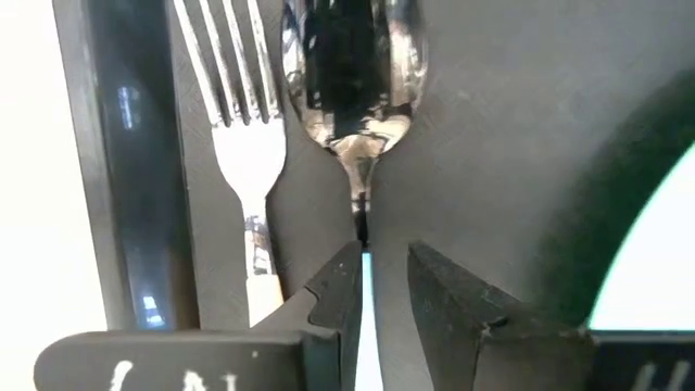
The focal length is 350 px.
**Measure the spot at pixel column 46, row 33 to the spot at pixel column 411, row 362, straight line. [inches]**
Approximately 6.8 in.

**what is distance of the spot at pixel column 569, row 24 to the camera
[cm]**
Approximately 11.2 cm.

